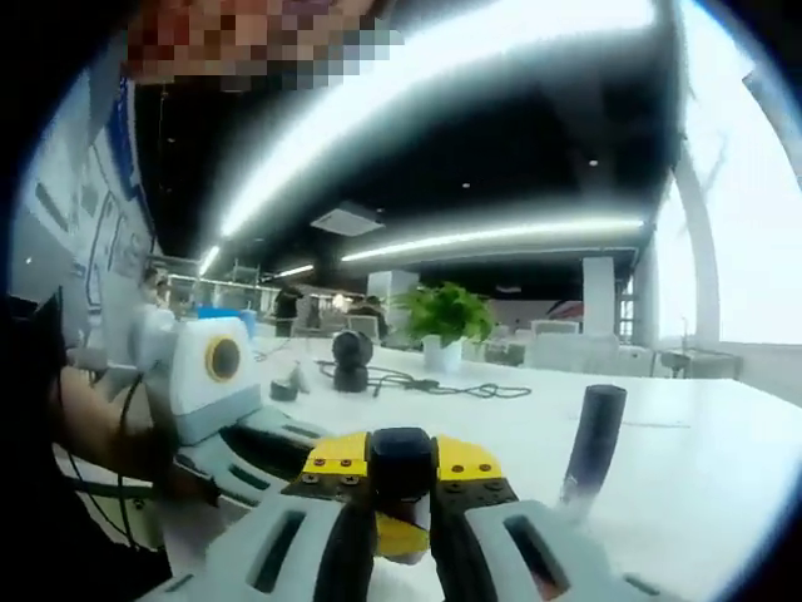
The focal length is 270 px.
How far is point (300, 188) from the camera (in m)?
2.96
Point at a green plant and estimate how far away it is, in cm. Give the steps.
Location: (449, 312)
Edges: (409, 320), (488, 307)
Span in the image = √((488 - 409)² + (320 - 307)²) = 80 px
True span ≈ 27.7 cm
Depth = focal length · true span / span in the image = 270 · 27.7 / 80 = 93.5 cm
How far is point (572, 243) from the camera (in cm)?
355.1
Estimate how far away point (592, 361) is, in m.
1.22
